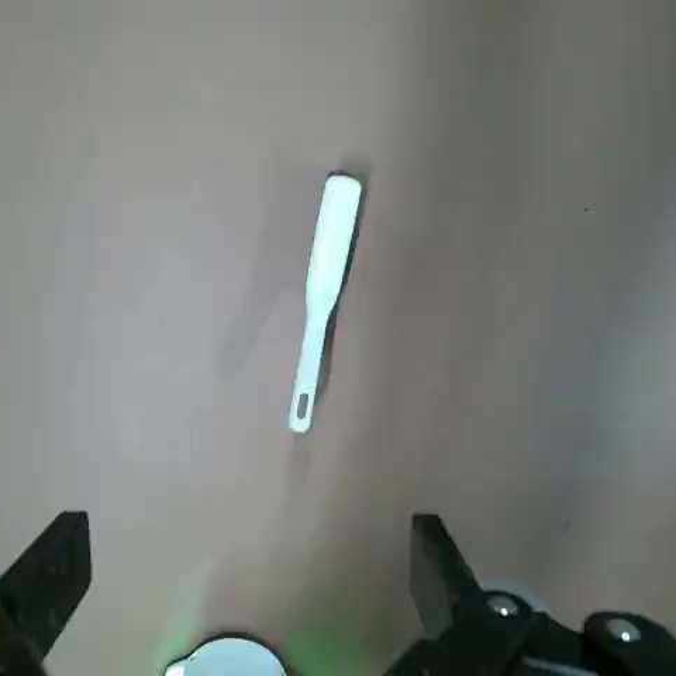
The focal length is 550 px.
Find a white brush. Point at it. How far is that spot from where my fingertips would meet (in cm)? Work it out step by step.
Where the fingertips would meet: at (253, 523), depth: about 15.6 cm
White brush: at (338, 211), depth: about 57.9 cm
Ahead = object depth - fingertip depth = 57.9 - 15.6 = 42.3 cm
Right of the fingertips: about 6.8 cm
Down from the fingertips: about -19.2 cm
Total distance = sqrt(ahead^2 + right^2 + down^2) = sqrt(42.3^2 + 6.8^2 + (-19.2)^2) = 46.9 cm
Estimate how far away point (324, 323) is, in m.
0.60
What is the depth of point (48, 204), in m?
0.63
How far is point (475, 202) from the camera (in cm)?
62.1
